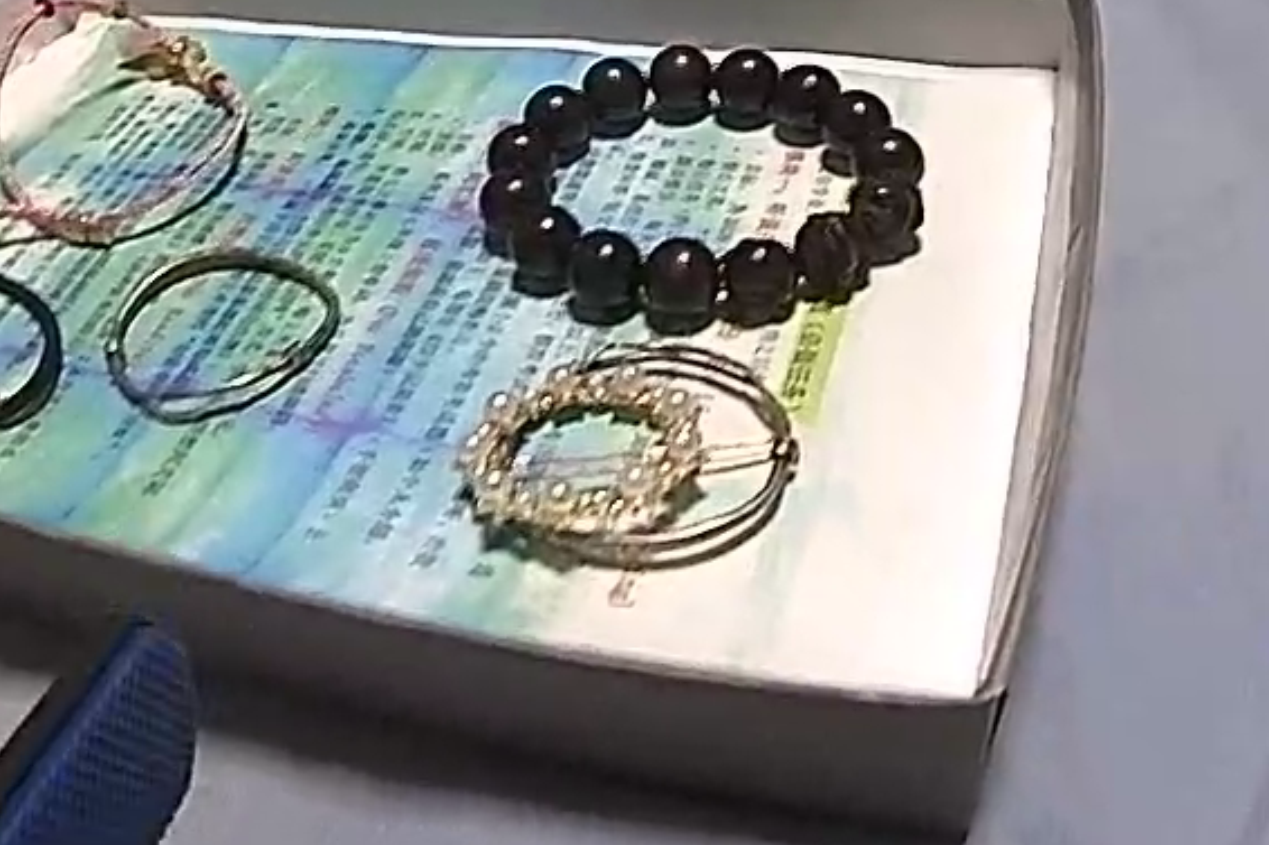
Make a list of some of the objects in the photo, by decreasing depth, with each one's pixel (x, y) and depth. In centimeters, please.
dark bangle bracelet: [604, 276]; 25.3 cm
silver bracelet: [653, 509]; 21.8 cm

